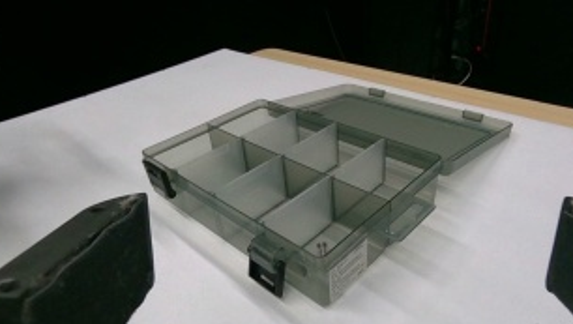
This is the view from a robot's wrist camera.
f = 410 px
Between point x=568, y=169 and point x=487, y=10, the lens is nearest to point x=568, y=169.
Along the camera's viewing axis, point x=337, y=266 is 22 centimetres out.
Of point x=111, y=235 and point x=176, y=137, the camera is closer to point x=111, y=235.
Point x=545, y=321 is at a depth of 20 centimetres.
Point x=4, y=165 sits 44 centimetres from the camera.
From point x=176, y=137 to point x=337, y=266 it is 20 centimetres.
